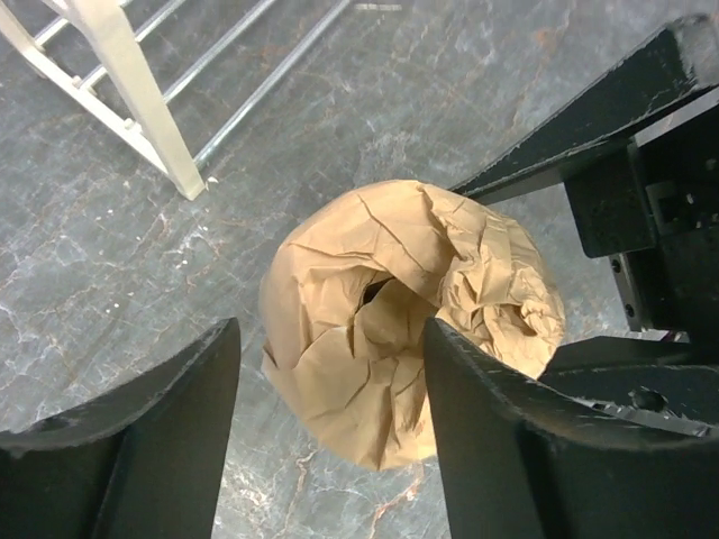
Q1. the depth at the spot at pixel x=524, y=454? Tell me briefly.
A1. It's 2.8 in away.

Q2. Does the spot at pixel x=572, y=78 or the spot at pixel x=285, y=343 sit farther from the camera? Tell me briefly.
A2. The spot at pixel x=572, y=78, I'd say.

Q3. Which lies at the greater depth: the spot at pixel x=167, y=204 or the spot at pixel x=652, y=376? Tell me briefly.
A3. The farther one is the spot at pixel x=167, y=204.

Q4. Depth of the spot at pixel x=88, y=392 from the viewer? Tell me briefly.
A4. It's about 13.7 in away.

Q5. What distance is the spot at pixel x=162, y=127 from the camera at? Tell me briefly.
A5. Approximately 11.5 in.

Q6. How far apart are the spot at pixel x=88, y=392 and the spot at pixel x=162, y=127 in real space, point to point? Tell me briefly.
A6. approx 8.0 in

